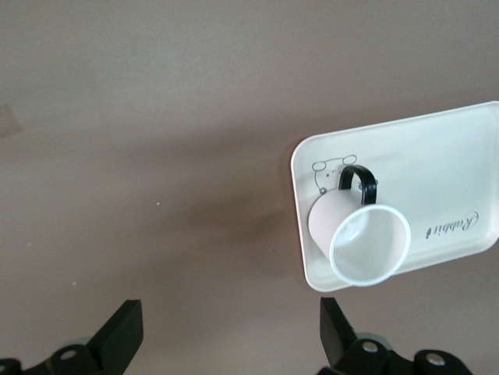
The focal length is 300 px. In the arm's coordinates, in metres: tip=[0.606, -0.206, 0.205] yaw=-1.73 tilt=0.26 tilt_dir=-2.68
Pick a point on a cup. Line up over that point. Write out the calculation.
Cup: at (362, 236)
Spot straight below the gripper: (215, 190)
Error right in the image ~ 0.196 m
Error up in the image ~ -0.077 m
Image right, in the arm's axes = (cos(yaw), sin(yaw)) = (cos(-1.73), sin(-1.73)) = (-0.159, -0.987)
Image up, in the arm's axes = (-sin(yaw), cos(yaw)) = (0.987, -0.159)
Move = error right * image right + error up * image up = 0.196 * (-0.159, -0.987) + (-0.077) * (0.987, -0.159) = (-0.107, -0.181) m
Goal = tip + move = (0.606, -0.206) + (-0.107, -0.181) = (0.499, -0.387) m
Distance to move = sqrt((-0.107)**2 + (-0.181)**2) = 0.210 m
Lined up before moving (within 0.02 m)? 0.210 >= 0.02, so no
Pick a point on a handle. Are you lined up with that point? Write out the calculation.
Handle: at (368, 181)
Spot straight below the gripper: (215, 190)
Error right in the image ~ 0.159 m
Error up in the image ~ 0.020 m
Image right, in the arm's axes = (cos(yaw), sin(yaw)) = (cos(-1.73), sin(-1.73)) = (-0.159, -0.987)
Image up, in the arm's axes = (-sin(yaw), cos(yaw)) = (0.987, -0.159)
Move = error right * image right + error up * image up = 0.159 * (-0.159, -0.987) + 0.020 * (0.987, -0.159) = (-0.006, -0.160) m
Goal = tip + move = (0.606, -0.206) + (-0.006, -0.160) = (0.600, -0.366) m
Distance to move = sqrt((-0.006)**2 + (-0.160)**2) = 0.160 m
Lined up (within 0.02 m)? 0.160 >= 0.02, so no
